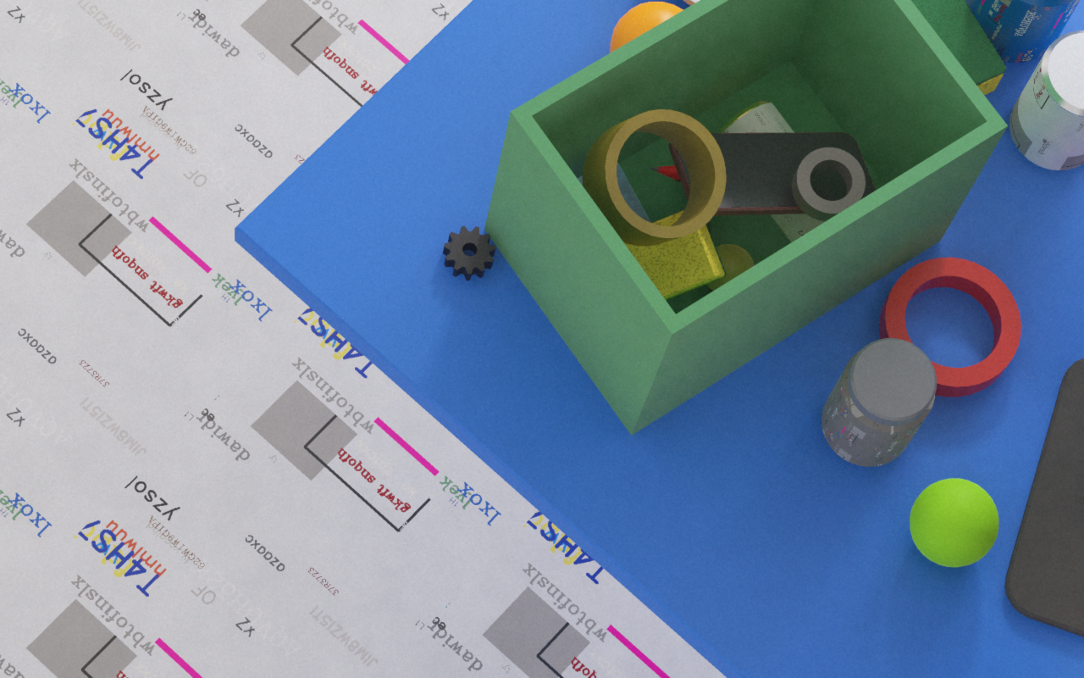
(1) what depth is the surface at x=928, y=164 at
Use meters. Format: JSON
Solution: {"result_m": 2.23}
(2) Estimate how far from the lens the surface at x=472, y=305 is. Use meters. Format: JSON
Solution: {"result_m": 2.39}
(3) I need the actual distance from the surface at x=1079, y=513 to the ball @ x=954, y=522, not the on-screen one. Use meters. Format: JSON
Solution: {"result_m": 0.13}
(4) What depth would a depth sensor at the camera report for the gear @ x=473, y=245 (meters)? Format: JSON
Solution: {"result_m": 2.39}
(5) Let me know the depth of the ball @ x=954, y=522. Use meters. Format: JSON
Solution: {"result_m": 2.30}
